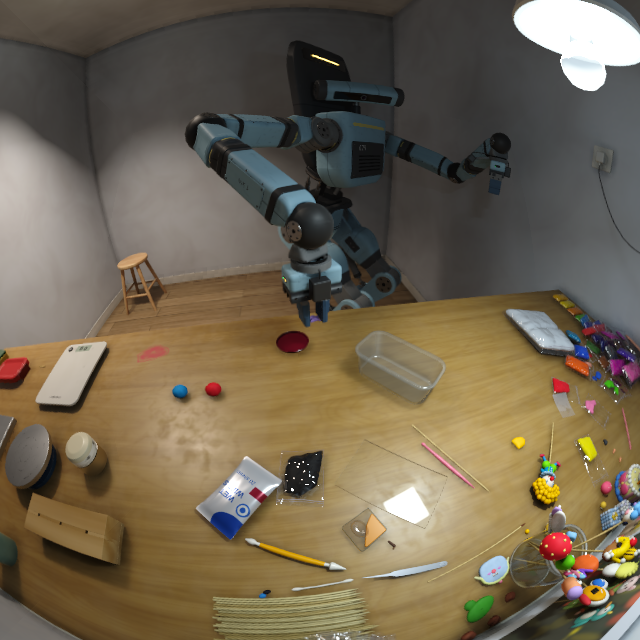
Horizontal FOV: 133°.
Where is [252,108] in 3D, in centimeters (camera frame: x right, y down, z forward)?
(-54.3, -170.1, 172.6)

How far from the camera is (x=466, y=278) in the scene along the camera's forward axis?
1.46 m

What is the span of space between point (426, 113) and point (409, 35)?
2.547ft

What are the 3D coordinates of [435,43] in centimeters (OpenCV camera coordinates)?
(74.7, -178.8, 102.8)

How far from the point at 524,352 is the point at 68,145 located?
3.00 meters

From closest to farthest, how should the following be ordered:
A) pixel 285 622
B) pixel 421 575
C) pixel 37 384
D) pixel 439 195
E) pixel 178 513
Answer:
pixel 285 622
pixel 421 575
pixel 178 513
pixel 37 384
pixel 439 195

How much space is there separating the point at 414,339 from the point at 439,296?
4.468 feet

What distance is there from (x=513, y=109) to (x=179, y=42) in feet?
8.01

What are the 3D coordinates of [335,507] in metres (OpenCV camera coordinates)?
(0.021, 0.256, 0.317)

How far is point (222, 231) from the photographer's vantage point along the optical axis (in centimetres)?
231.2

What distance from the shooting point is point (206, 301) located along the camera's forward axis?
86.23 inches

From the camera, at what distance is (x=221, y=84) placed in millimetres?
1547

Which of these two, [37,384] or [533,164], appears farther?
[533,164]

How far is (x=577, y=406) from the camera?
15.50 inches

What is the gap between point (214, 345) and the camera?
0.60 m

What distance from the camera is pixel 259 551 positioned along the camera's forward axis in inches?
10.33

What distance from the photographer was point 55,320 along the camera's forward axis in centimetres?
132.7

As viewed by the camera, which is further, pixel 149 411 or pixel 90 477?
pixel 149 411

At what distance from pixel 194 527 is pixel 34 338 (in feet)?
6.12

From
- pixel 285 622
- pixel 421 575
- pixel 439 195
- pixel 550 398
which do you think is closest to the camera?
pixel 285 622

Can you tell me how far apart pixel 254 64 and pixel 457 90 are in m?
1.55

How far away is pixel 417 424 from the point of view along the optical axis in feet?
1.39

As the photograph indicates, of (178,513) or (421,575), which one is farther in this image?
(178,513)
